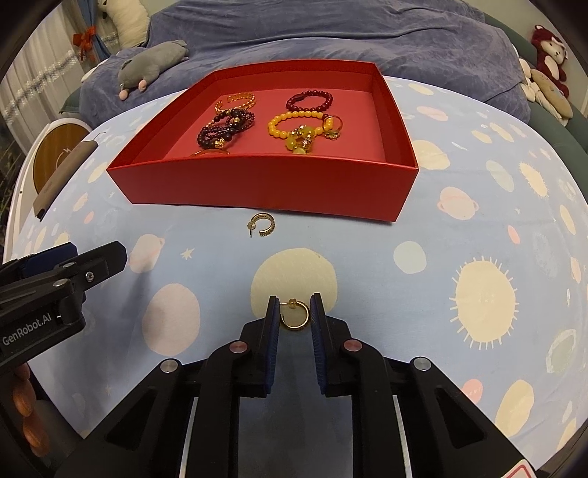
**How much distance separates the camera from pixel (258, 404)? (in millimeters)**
102

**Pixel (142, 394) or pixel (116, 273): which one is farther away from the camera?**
pixel (116, 273)

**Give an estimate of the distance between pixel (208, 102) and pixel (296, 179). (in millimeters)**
265

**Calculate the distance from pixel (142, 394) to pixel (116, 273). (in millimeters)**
88

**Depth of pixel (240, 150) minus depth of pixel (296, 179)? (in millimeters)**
75

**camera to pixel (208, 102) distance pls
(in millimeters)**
274

